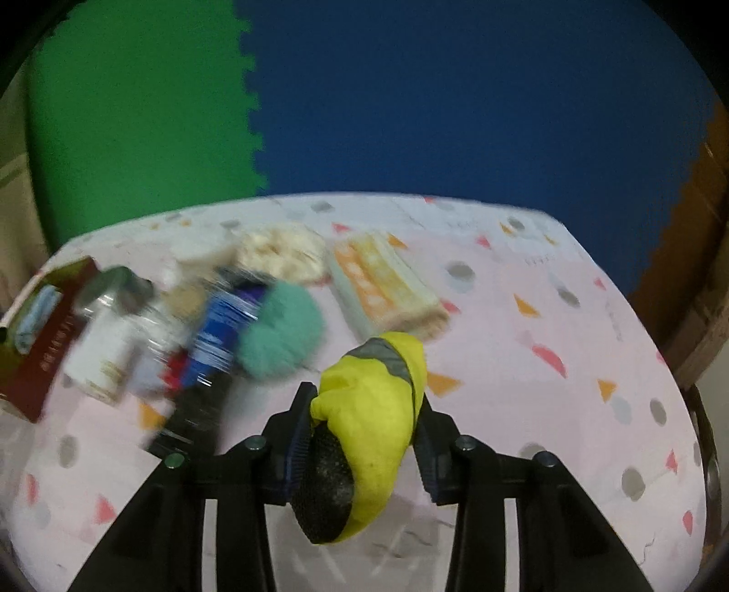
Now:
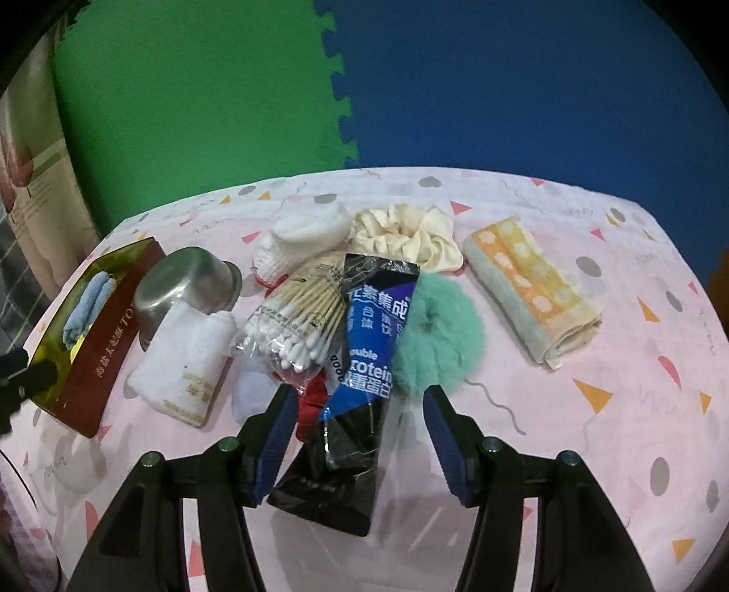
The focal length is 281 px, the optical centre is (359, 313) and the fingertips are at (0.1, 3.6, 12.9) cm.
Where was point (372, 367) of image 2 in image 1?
[215, 348]
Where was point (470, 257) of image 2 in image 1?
[331, 268]
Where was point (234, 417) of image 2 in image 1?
[134, 393]
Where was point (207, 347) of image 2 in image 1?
[119, 341]
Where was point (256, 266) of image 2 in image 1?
[161, 281]
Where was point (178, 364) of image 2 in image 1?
[98, 354]
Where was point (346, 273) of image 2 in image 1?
[213, 284]
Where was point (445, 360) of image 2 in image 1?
[272, 346]
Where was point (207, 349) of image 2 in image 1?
[118, 342]
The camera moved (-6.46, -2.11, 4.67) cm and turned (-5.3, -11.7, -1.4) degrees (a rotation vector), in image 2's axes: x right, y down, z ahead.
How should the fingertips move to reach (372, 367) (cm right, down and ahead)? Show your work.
Match in image 1: (215, 348)
Lens distortion: too large to triangulate
Estimated depth ≈ 12.9 cm
Right of the camera = (x - centre x) * depth / focal length = (372 - 359) * 12.9 / 281 = 0.6 cm
Down from the camera = (y - centre y) * depth / focal length = (367 - 313) * 12.9 / 281 = 2.5 cm
Offset = (right, down, depth) - fingertips = (0.6, 2.5, 12.9) - (0.1, 3.6, 12.9) = (0.5, -1.1, 0.0) cm
Would closing now pinch that exact spot? maybe
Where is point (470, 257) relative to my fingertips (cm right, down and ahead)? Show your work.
Match in image 1: (331, 268)
Lens distortion: too large to triangulate
Estimated depth ≈ 21.3 cm
Right of the camera ≈ 9.1 cm
Down from the camera ≈ -4.6 cm
Offset = (right, down, depth) - fingertips = (9.1, -4.6, 21.3) - (0.1, 3.6, 12.9) = (9.0, -8.2, 8.4) cm
Would closing now pinch that exact spot? no
